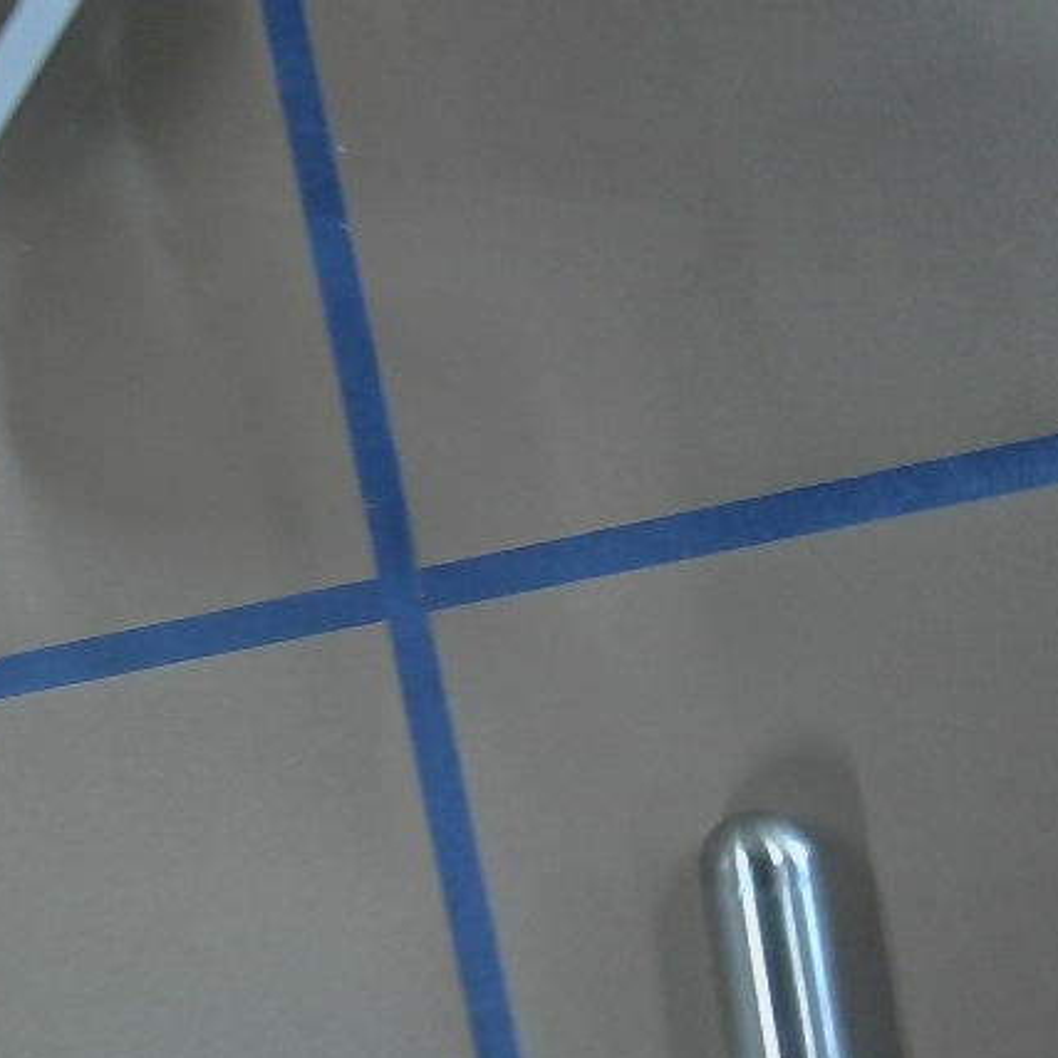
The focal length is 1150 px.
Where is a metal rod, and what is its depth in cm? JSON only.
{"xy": [764, 865], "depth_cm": 23.3}
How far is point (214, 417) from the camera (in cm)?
26.7
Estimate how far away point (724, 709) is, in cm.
24.4
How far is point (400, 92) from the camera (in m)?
0.26
